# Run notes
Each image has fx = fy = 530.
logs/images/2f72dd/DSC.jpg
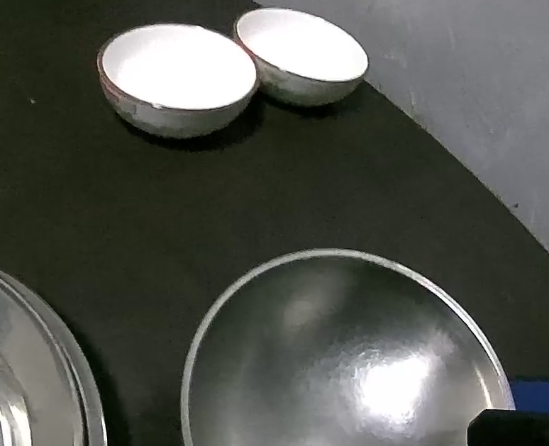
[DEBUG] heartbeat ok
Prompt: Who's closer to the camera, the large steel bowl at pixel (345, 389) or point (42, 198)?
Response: That's the large steel bowl at pixel (345, 389).

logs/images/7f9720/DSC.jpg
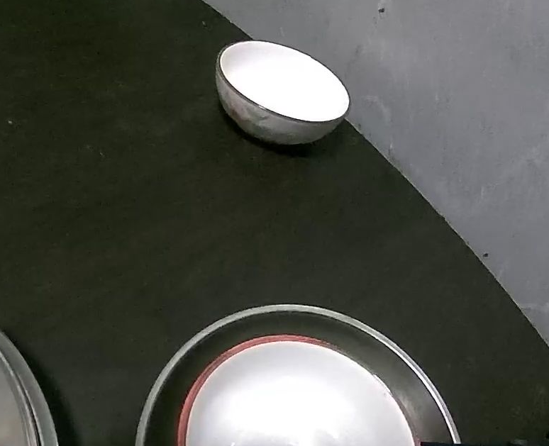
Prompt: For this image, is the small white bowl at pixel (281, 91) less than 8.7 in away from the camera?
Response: Nope.

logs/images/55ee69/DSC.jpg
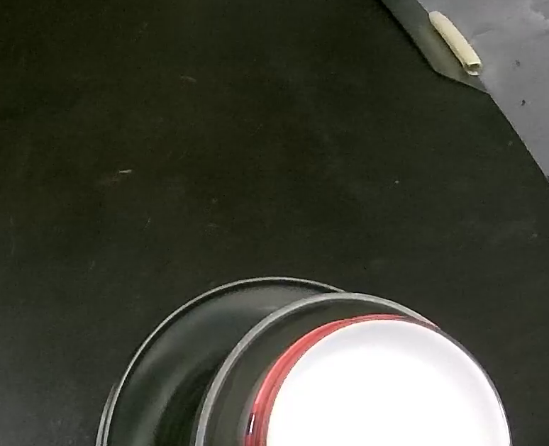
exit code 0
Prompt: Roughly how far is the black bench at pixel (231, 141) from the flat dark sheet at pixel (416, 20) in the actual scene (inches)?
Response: Roughly 13.7 in.

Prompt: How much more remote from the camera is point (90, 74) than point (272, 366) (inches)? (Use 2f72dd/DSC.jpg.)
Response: By about 5.3 in.

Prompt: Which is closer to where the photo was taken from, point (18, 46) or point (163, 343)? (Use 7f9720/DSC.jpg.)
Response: Point (163, 343) sits closer.

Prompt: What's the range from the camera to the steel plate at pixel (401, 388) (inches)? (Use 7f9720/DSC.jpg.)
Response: The depth is 7.6 in.

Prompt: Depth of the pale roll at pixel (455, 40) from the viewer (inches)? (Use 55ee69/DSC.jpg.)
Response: I'd say 20.8 in.

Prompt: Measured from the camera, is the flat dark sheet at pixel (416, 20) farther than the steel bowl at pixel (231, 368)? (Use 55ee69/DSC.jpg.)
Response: Yep.

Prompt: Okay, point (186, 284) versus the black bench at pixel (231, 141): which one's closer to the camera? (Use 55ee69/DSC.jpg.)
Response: Point (186, 284) is in front.

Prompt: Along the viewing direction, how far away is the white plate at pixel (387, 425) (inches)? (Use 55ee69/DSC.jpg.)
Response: Depth: 6.0 in.

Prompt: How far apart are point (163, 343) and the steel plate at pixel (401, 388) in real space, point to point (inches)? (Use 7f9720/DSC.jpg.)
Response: Estimated: 4.1 in.

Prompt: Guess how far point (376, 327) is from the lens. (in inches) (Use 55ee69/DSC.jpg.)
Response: Roughly 6.4 in.

